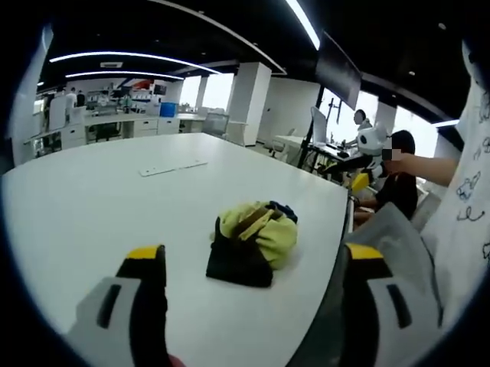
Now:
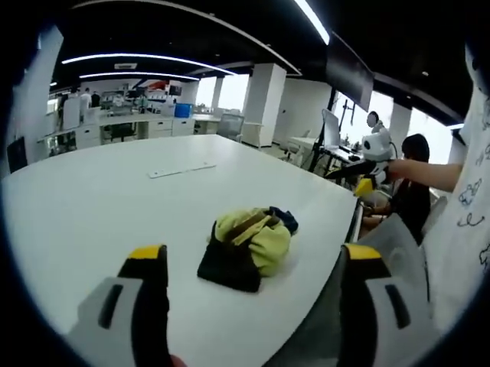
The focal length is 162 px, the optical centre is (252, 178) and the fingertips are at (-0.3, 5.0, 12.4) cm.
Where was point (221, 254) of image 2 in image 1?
[228, 249]
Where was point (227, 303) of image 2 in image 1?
[233, 301]
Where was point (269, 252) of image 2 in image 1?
[278, 245]
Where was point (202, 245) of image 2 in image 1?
[205, 243]
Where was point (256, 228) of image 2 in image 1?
[262, 222]
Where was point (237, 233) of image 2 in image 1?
[243, 228]
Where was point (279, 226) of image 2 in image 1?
[284, 219]
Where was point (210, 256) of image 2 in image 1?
[217, 252]
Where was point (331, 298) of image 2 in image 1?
[335, 294]
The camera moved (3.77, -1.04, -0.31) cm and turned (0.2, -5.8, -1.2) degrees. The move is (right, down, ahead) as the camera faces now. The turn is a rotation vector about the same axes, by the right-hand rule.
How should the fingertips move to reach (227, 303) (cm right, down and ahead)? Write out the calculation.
In image 1: (233, 301)
Lens distortion: too large to triangulate
Depth by eye ≈ 19.2 cm
Right of the camera ≈ -3.8 cm
Down from the camera ≈ 19.5 cm
From the fingertips = (right, down, depth) − fingertips = (-3.8, 19.5, 19.2) − (-0.3, 5.0, 12.4) = (-3.5, 14.5, 6.8) cm
Between the fingers? no
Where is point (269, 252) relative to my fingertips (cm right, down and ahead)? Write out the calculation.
In image 1: (278, 245)
Lens distortion: small
With the camera's turn undone = (278, 245) rotated by (-0.2, 5.8, 1.2) degrees = (294, 248)
Disparity in x = 294 − 269 = 25 px
Pixels from centre = 294 − 252 = 42 px
Depth = (focal length × move right − pixels from centre × move ahead) ÷ disparity = (162 × 3.77 − 42 × (-0.31)) ÷ 25 = (610.74 − (-13.02)) ÷ 25 = 623.76 ÷ 25 = 25.0 cm
Right of the camera ≈ 3.0 cm
Down from the camera ≈ 12.5 cm
From the fingertips = (right, down, depth) − fingertips = (3.0, 12.5, 25.0) − (-0.3, 5.0, 12.4) = (3.3, 7.5, 12.6) cm
Between the fingers? no
